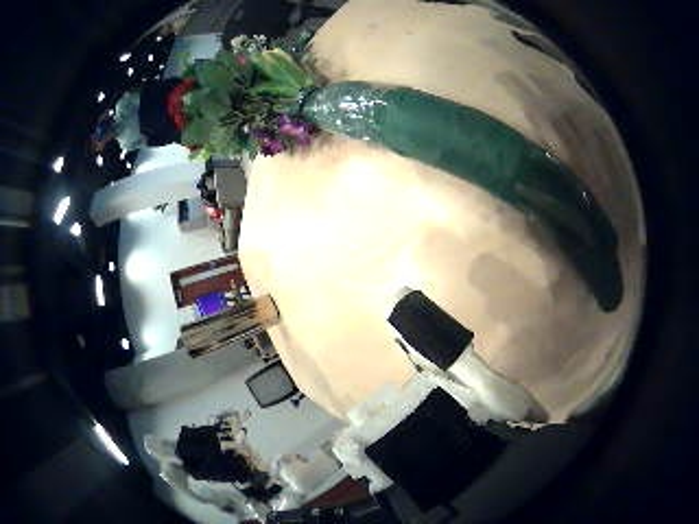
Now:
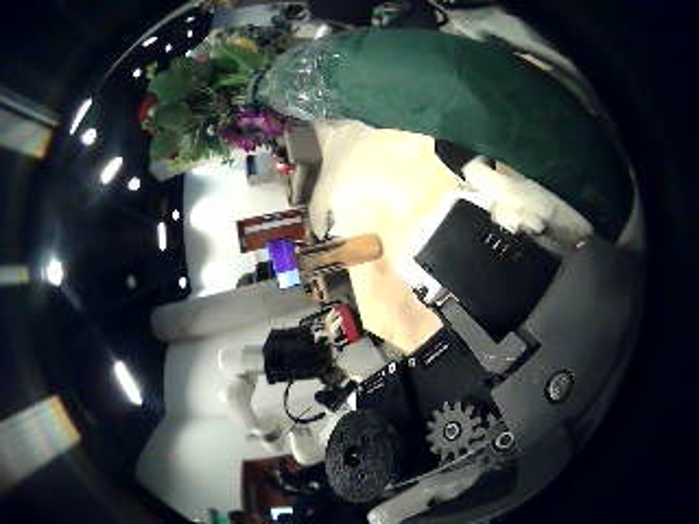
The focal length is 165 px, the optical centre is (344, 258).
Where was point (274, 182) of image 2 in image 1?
[204, 228]
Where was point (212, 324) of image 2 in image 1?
[162, 390]
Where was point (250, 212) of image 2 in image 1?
[183, 263]
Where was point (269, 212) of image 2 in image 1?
[204, 261]
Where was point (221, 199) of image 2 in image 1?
[153, 249]
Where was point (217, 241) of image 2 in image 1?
[154, 295]
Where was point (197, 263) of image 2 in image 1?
[137, 320]
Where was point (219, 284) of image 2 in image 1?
[161, 345]
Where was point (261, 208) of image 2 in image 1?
[193, 258]
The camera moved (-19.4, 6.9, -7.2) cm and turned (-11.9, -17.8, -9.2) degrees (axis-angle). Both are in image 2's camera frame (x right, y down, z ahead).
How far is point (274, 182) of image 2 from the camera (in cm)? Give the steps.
Match in image 1: (204, 228)
Lens distortion: too large to triangulate
Depth by eye ≈ 407.4 cm
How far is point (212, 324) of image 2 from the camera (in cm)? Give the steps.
Match in image 1: (162, 390)
Lens distortion: too large to triangulate
Depth by eye ≈ 197.8 cm
